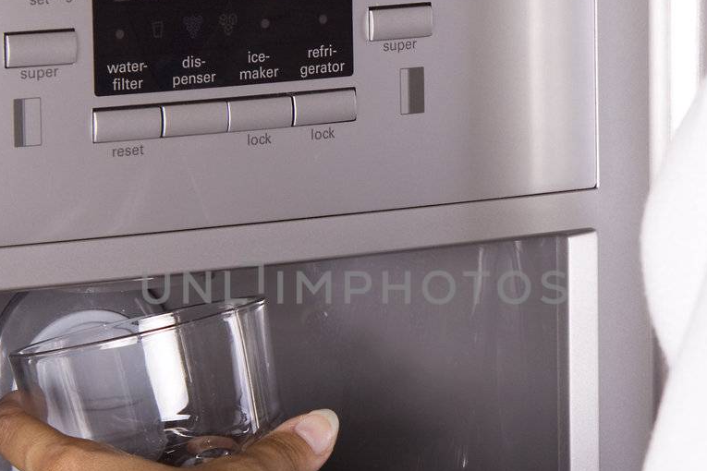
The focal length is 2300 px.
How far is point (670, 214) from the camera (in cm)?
67.2
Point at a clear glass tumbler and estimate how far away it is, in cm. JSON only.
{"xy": [164, 422], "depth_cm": 78.2}
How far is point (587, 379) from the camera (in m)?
0.852
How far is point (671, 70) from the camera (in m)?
0.831
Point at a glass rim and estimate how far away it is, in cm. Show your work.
Pixel: (142, 329)
Endpoints: (9, 358), (263, 299)
Span in pixels = √((263 - 9)² + (358 - 299)²) = 261 px
True span ≈ 8.8 cm
Depth = focal length · true span / span in pixels = 2300 · 8.8 / 261 = 77.5 cm
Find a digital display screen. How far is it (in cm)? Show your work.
Pixel: (222, 16)
Endpoints: (94, 28), (348, 4)
Span in pixels = √((348 - 94)² + (28 - 4)²) = 255 px
True span ≈ 8.6 cm
Depth = focal length · true span / span in pixels = 2300 · 8.6 / 255 = 77.6 cm
